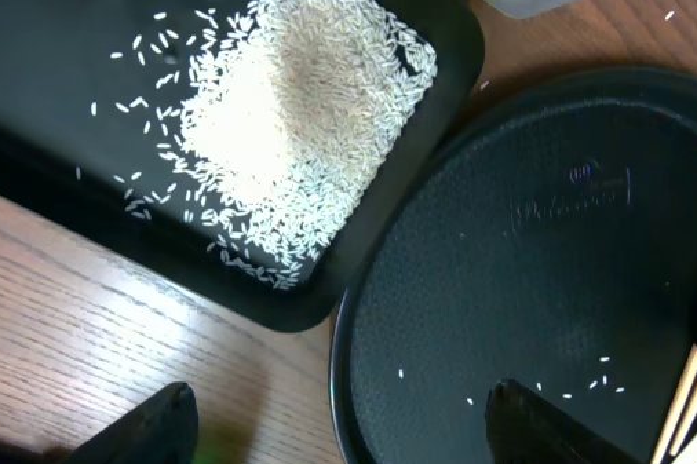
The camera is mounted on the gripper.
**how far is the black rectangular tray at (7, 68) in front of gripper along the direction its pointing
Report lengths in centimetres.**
about 16.2 cm

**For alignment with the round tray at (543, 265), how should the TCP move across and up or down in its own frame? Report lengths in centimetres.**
right by 13.3 cm and down by 6.9 cm

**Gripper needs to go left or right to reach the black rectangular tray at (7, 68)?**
left

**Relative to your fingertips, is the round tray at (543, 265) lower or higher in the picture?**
higher

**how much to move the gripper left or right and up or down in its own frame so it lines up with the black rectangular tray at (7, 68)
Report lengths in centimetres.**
left by 16.4 cm and up by 5.5 cm

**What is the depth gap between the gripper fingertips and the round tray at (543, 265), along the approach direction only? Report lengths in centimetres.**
about 19.0 cm

